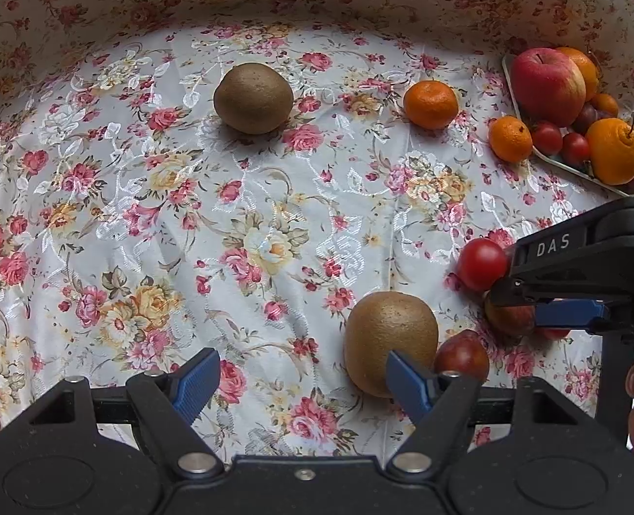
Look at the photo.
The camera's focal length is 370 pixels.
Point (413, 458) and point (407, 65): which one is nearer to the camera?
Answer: point (413, 458)
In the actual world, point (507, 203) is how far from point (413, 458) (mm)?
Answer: about 256 mm
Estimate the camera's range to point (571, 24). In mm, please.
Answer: about 261 mm
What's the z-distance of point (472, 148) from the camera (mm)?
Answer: about 275 mm
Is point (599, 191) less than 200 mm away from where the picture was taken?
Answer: nope
